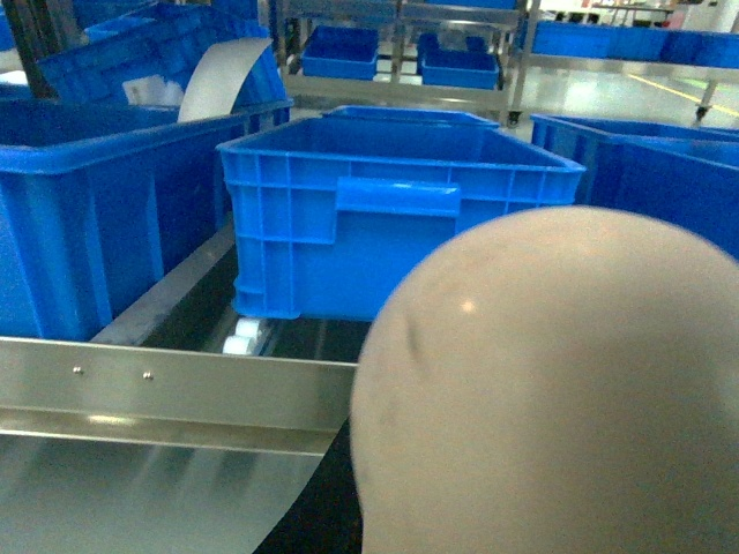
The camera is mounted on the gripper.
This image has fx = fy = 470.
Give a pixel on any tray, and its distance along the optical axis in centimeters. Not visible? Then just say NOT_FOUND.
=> (462, 254), 7.9 cm
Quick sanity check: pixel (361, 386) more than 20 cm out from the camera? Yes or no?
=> No.
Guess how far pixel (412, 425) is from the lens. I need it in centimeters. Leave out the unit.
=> 7.1
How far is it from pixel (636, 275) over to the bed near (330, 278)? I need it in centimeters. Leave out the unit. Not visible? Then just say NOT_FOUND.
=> NOT_FOUND
